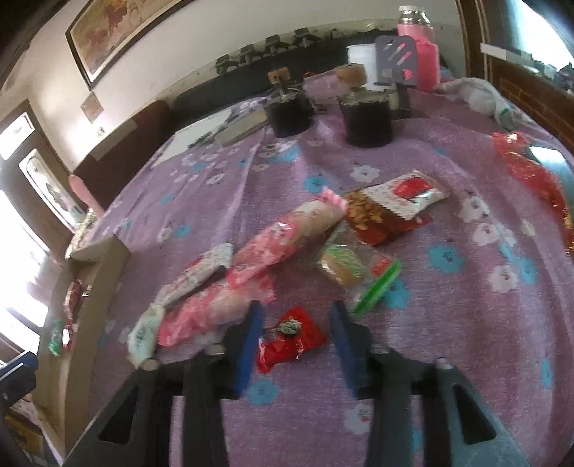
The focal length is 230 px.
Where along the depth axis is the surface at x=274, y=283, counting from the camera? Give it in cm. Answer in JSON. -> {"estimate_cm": 15.1}
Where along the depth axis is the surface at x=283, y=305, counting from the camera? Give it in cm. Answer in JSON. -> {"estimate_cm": 13.8}
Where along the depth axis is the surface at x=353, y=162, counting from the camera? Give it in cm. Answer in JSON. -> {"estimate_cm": 20.9}
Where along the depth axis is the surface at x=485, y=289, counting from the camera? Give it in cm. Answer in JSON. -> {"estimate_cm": 9.2}
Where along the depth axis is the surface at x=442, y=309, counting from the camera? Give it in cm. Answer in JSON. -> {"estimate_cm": 10.1}
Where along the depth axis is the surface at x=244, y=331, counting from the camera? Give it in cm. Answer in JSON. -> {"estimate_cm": 8.6}
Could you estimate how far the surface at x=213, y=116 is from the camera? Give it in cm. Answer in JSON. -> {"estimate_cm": 52.1}
